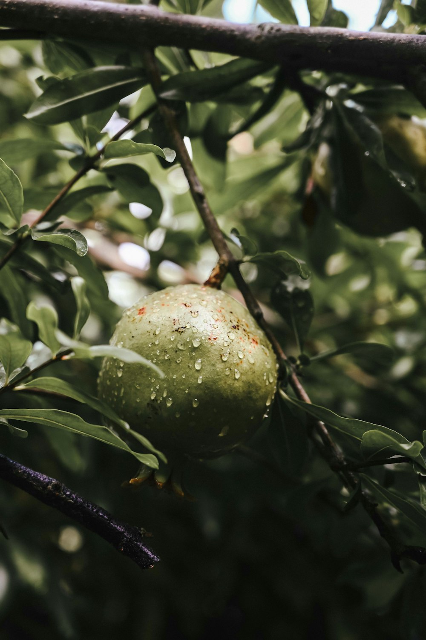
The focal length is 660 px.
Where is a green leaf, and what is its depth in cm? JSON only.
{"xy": [89, 402], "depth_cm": 26.1}
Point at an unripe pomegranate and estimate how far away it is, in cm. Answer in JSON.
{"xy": [192, 371], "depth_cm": 27.6}
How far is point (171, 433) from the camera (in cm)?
28.1
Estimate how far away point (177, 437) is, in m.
0.283
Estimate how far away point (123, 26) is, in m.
0.325
